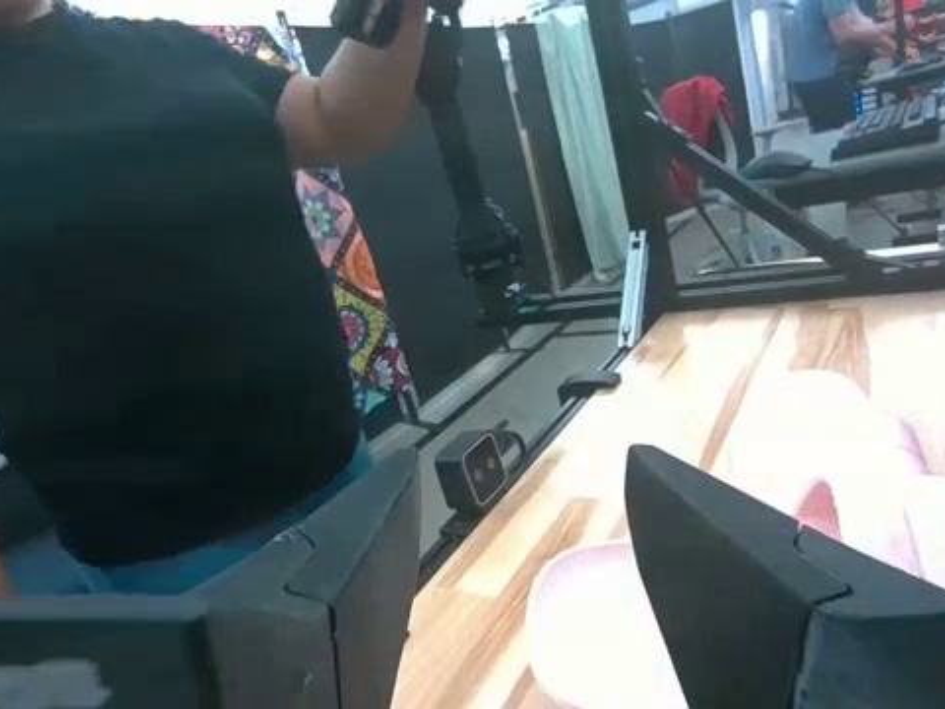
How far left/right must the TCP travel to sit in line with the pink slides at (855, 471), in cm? right: 15
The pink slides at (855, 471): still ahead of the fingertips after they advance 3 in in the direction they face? Yes.
